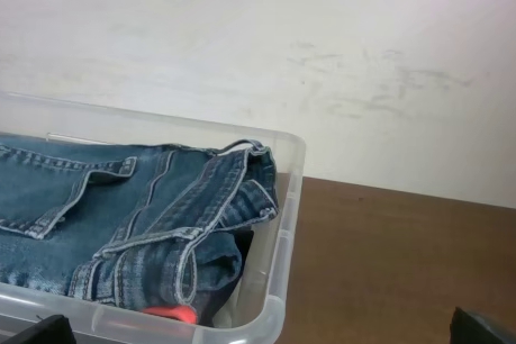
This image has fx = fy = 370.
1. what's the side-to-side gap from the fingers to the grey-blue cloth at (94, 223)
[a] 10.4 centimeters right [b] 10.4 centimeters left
[b] 10.4 centimeters left
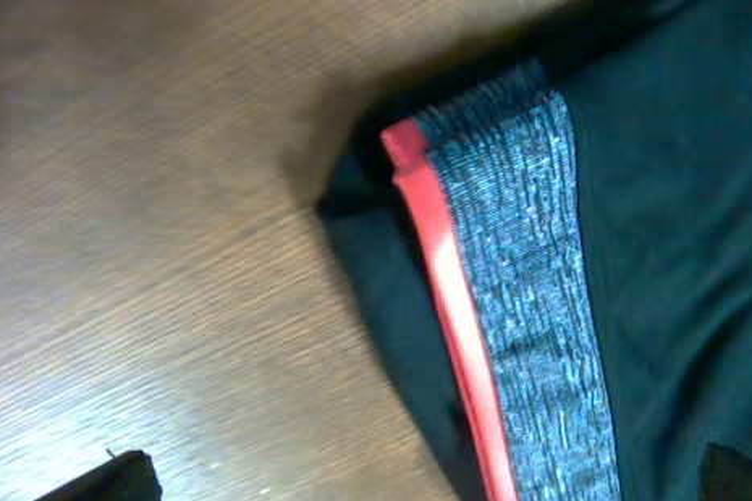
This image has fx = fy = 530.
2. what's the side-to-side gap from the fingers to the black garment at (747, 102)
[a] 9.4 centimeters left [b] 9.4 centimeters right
[b] 9.4 centimeters right
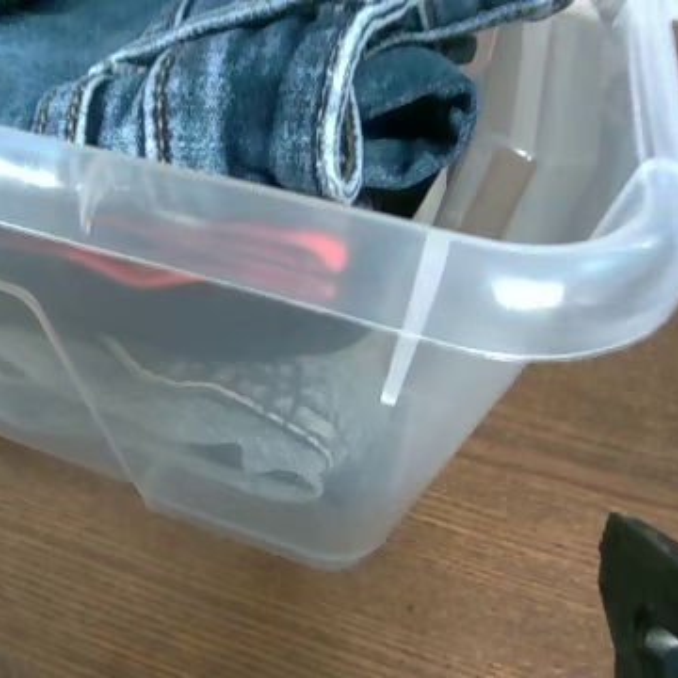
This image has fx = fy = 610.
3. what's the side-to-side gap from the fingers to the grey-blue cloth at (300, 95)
0.7 centimeters right.
